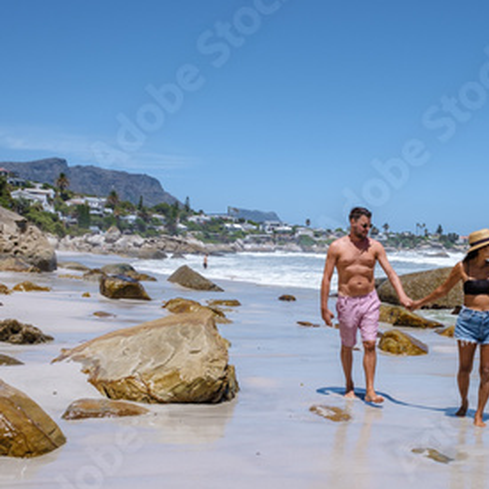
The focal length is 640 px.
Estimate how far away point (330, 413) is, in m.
5.133
